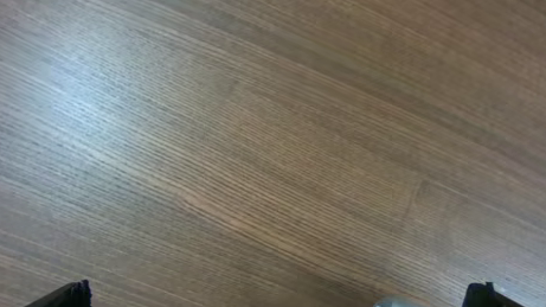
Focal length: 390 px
(1) Camera-to-spot at column 178, row 160 range? Report lengths in cm. Round it.
Solution: That's 28 cm.
(2) What's the depth of the spot at column 74, row 33 in this frame? Report lengths in cm. Round it.
Solution: The spot at column 74, row 33 sits about 28 cm away.
(3) Give me the range from the camera to the spot at column 27, row 119. Report lengths in cm. Round it.
Solution: 27 cm or so.
(4) Is it more than 60 cm from the camera to the spot at column 158, row 274? (yes/no)
Solution: No
(5) Tell me if the spot at column 13, row 144 is nearer to the camera than 38 cm. (yes/no)
Solution: Yes
(6) The spot at column 141, row 253 is how far from the camera? Report lengths in cm. Round it.
Solution: Around 26 cm.
(7) Checking: how far is the spot at column 97, row 102 from my camera right now? Report lengths in cm. Round it.
Solution: 27 cm.
